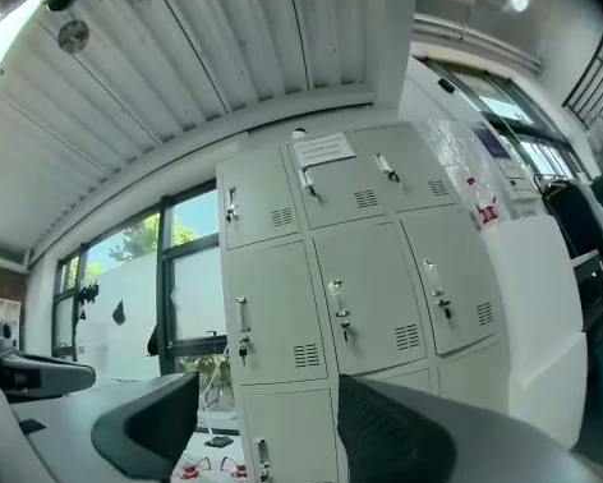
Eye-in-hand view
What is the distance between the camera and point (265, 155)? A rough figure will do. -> 80 centimeters
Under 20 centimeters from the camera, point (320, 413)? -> no
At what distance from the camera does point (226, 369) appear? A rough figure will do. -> 112 centimeters
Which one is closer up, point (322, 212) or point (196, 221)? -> point (322, 212)
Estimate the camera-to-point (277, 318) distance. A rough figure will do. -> 53 centimeters
